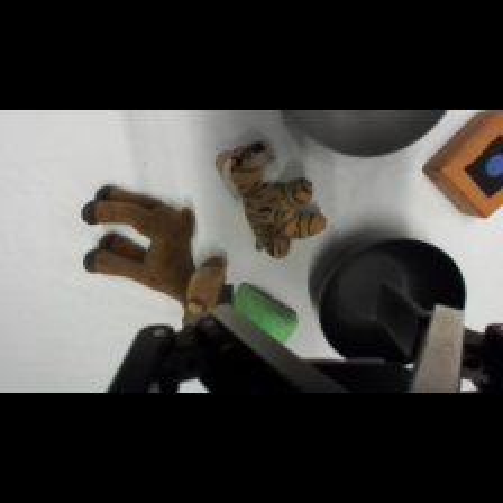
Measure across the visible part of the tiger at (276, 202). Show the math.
Actual size ≈ 12.7 cm
Endpoints: (248, 145), (295, 239)
Apparent size = √((295 − 248)² + (239 − 145)²) = 105 px
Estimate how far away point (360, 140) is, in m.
0.314
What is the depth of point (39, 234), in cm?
37.2
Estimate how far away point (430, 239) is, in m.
0.374
